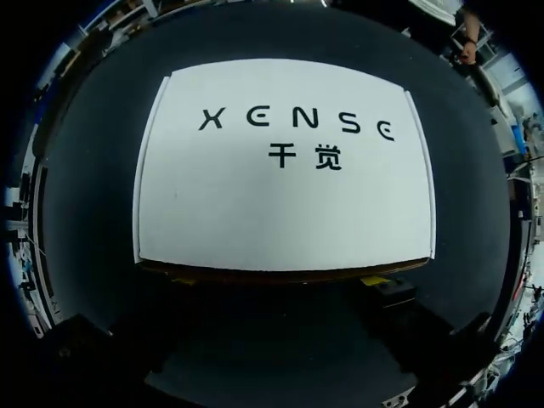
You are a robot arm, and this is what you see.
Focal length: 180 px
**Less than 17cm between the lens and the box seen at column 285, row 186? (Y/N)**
Y

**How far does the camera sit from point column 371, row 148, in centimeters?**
9.2cm

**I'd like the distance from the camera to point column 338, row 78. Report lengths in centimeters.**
9.6cm

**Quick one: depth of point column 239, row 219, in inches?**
3.3in

